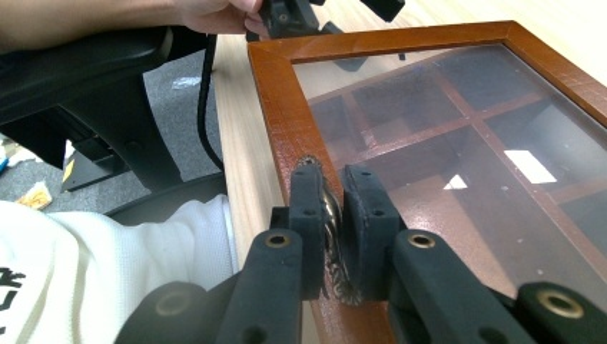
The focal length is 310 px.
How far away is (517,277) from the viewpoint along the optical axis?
0.114 meters

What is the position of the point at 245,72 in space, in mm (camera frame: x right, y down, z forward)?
(-67, -116, 365)

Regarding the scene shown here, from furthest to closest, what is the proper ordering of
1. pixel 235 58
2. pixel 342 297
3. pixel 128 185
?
1. pixel 128 185
2. pixel 235 58
3. pixel 342 297

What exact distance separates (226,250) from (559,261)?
0.940 feet

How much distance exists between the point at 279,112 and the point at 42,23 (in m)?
0.305

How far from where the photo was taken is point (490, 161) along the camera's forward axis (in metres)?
0.167

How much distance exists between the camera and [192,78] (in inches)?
63.31

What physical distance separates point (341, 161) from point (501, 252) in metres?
0.080

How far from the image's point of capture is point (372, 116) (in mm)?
182

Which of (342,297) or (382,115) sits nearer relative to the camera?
(342,297)

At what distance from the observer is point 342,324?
0.087m

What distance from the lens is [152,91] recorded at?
5.324ft

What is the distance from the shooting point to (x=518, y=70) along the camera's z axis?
0.204 m

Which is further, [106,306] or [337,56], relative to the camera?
[106,306]

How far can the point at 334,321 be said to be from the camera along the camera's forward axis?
0.088 m

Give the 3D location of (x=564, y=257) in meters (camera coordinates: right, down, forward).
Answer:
(0.101, 0.033, 0.119)

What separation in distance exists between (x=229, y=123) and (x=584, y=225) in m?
0.281

